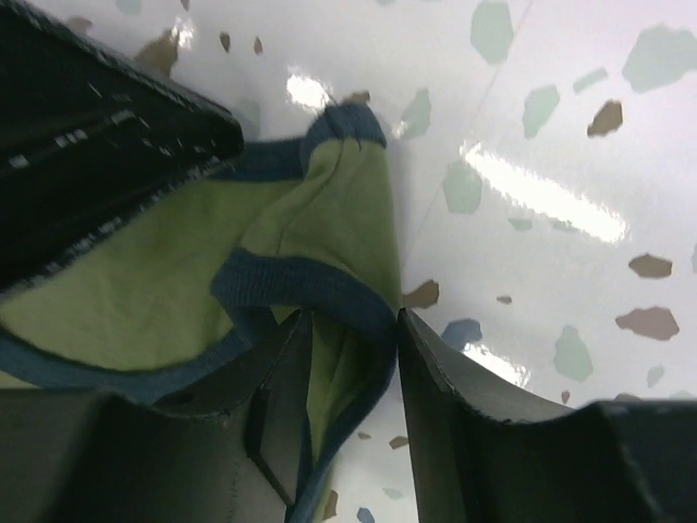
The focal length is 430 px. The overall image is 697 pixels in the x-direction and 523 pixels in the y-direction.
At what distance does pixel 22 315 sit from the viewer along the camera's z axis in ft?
0.60

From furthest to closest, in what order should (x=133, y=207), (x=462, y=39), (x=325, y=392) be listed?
(x=325, y=392) > (x=462, y=39) > (x=133, y=207)

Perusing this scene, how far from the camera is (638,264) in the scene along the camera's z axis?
5.74 inches

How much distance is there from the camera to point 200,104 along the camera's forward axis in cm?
12.0

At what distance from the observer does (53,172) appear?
0.10 metres

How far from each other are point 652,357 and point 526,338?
0.148 ft

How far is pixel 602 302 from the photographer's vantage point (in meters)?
0.15

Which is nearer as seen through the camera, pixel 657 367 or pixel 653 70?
pixel 653 70

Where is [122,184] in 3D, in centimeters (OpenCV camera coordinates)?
(-6.1, -2.2, 11.0)

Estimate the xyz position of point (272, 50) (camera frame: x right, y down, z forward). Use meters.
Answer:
(-0.029, -0.074, 0.145)

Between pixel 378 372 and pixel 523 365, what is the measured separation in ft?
0.18

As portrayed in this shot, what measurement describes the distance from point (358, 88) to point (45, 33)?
88 millimetres

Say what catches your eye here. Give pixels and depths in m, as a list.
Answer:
- navy-trimmed strap (316, 218): 0.135 m

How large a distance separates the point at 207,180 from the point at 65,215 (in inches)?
2.45

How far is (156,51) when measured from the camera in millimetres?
150

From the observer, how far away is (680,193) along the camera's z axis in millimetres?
139

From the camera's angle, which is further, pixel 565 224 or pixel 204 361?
pixel 204 361

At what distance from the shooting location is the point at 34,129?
3.57 inches
